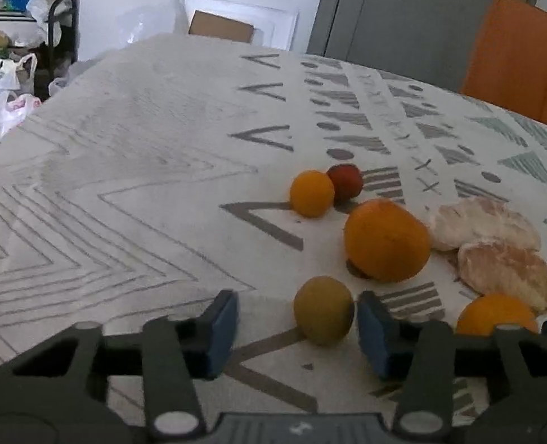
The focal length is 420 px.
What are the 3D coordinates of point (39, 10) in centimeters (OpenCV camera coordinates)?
(-90.0, -78.0, 125.4)

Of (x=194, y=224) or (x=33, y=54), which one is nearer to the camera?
(x=194, y=224)

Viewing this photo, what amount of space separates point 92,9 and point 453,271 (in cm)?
178.0

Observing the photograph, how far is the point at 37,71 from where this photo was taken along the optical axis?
1380 mm

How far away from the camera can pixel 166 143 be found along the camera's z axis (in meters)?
0.255

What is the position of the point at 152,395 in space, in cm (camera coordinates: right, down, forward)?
(-2.2, 3.2, 7.0)

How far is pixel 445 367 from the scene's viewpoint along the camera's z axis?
78 millimetres

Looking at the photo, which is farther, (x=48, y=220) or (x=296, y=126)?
(x=296, y=126)

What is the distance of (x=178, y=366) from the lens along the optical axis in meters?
0.080

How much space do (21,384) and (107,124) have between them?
22.7 centimetres

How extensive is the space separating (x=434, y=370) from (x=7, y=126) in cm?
150.4

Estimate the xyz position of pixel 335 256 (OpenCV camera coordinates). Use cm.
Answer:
(3.1, 1.7, 20.8)

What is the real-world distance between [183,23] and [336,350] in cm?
155.9

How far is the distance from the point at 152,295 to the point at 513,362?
0.450 ft

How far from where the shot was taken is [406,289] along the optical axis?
201 millimetres

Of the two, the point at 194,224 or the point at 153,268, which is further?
the point at 194,224

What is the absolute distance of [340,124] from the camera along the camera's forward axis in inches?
12.69

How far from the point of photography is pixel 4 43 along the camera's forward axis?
4.418 feet

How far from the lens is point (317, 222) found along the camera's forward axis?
8.82 inches

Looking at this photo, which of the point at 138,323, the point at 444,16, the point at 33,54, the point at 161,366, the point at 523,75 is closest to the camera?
the point at 161,366

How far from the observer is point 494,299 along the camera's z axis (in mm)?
167

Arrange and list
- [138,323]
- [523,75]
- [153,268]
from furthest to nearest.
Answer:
[523,75] → [153,268] → [138,323]
